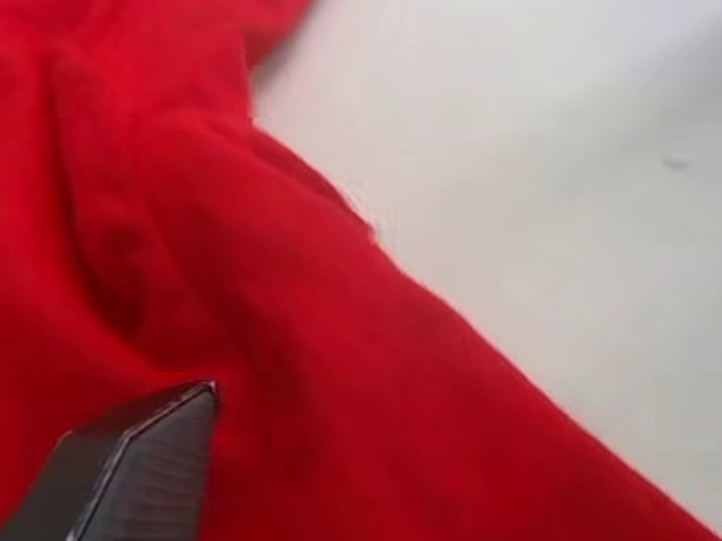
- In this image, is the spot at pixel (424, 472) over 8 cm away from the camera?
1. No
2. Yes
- 2
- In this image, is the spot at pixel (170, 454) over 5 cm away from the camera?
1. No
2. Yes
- 2
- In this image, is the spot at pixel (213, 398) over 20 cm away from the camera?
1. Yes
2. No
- 2
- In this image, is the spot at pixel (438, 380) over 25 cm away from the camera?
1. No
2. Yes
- 1
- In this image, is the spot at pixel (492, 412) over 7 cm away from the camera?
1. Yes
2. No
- 1
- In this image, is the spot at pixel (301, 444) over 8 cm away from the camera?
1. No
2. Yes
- 2
